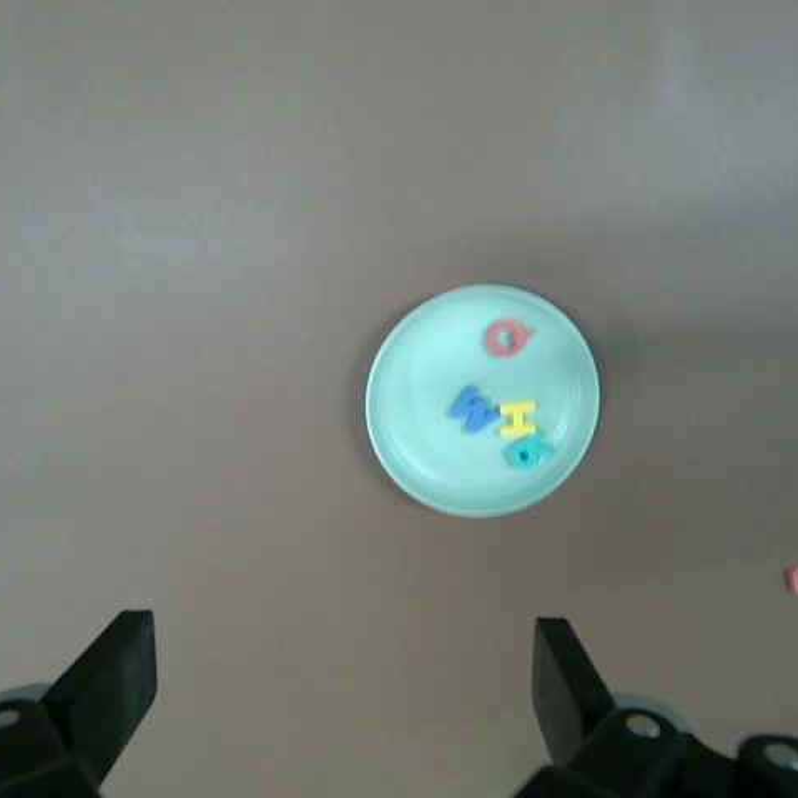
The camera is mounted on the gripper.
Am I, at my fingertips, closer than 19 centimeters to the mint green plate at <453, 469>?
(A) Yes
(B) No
(B) No
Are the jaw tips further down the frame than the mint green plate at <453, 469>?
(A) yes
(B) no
(A) yes
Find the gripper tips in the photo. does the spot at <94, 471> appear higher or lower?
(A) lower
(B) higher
(B) higher
